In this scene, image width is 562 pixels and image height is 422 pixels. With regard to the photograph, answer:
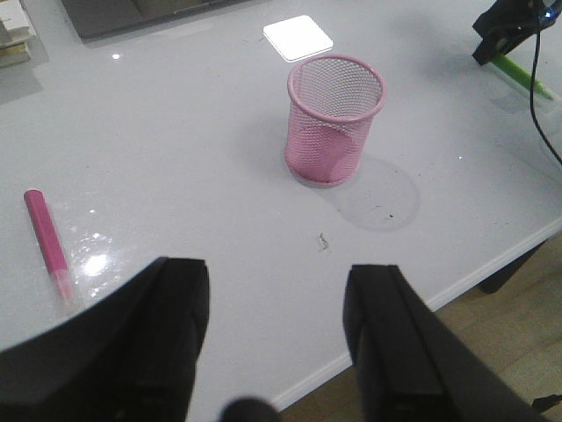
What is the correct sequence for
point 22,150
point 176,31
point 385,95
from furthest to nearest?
1. point 176,31
2. point 22,150
3. point 385,95

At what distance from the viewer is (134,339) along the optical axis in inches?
3.33

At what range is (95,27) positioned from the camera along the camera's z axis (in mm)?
561

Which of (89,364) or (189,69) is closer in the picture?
(89,364)

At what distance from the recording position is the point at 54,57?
1.766 ft

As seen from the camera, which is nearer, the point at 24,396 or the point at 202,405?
the point at 24,396

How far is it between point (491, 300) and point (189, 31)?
1053 mm

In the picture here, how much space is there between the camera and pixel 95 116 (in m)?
0.485

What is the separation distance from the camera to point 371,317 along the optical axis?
9.1 centimetres

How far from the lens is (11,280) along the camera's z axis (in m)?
0.372

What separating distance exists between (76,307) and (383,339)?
0.343 m

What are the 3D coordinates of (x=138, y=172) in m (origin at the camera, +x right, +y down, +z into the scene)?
(-0.147, -0.019, 0.444)

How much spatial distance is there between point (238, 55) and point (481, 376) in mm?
533

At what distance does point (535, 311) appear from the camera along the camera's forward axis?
1.175 m

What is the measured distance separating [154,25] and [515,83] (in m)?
0.477

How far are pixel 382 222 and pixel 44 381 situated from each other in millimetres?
383

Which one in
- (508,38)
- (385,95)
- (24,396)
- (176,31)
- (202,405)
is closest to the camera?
(24,396)

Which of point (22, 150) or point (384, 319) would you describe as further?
point (22, 150)

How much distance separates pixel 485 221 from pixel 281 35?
351 millimetres

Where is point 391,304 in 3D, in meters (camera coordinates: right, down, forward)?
(0.024, 0.025, 0.095)

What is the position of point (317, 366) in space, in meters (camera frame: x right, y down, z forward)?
(0.028, 0.139, 0.344)

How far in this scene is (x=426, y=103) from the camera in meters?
0.525

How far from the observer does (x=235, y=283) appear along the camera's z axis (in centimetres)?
38.0
